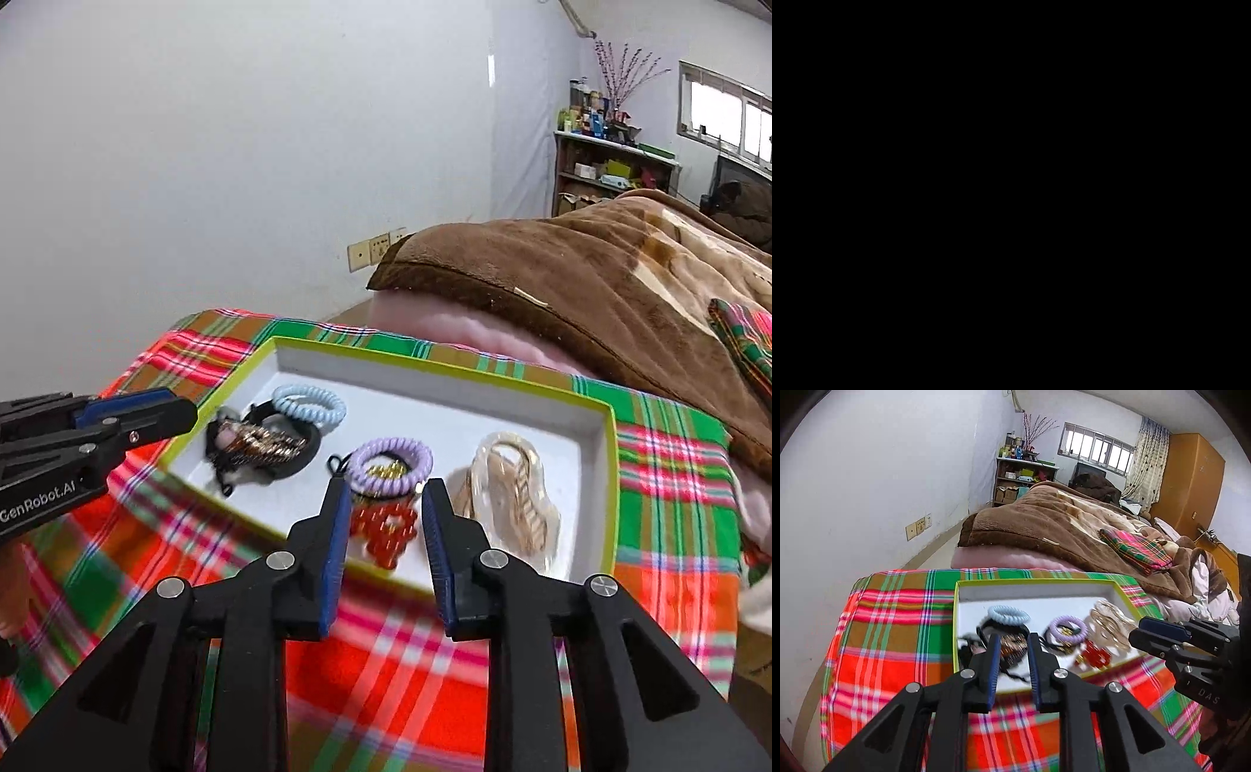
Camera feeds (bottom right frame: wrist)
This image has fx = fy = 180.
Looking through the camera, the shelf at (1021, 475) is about 1.889 meters away.
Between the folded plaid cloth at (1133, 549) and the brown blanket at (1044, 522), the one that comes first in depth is the brown blanket.
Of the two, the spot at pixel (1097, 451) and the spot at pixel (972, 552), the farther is the spot at pixel (1097, 451).
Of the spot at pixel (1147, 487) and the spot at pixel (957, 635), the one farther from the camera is the spot at pixel (1147, 487).
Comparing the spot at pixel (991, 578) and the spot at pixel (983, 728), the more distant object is the spot at pixel (991, 578).
